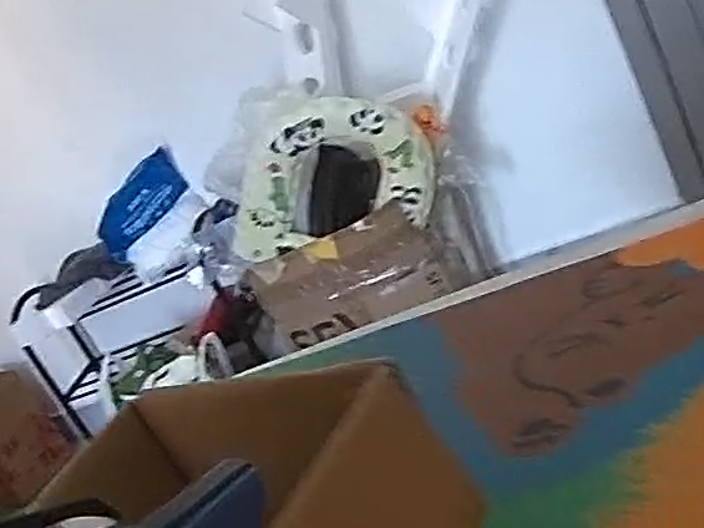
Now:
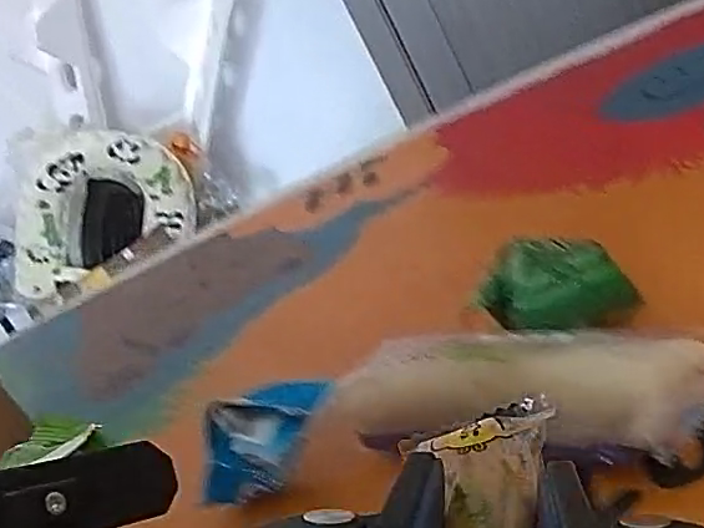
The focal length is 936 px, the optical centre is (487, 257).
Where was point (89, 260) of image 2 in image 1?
[316, 229]
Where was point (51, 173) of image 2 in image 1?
[287, 137]
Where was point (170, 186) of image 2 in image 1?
[411, 159]
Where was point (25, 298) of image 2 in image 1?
[242, 260]
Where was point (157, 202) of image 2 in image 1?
[395, 175]
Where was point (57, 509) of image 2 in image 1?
out of view
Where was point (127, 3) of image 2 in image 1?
out of view
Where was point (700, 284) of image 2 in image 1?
out of view
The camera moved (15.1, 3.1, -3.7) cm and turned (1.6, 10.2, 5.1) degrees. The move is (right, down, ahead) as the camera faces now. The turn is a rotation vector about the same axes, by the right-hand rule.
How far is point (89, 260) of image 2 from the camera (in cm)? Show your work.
Match in image 1: (316, 229)
Lens distortion: too large to triangulate
Estimated depth: about 177.5 cm
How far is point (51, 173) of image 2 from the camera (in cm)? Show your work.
Match in image 1: (287, 137)
Lens distortion: too large to triangulate
Estimated depth: about 163.8 cm
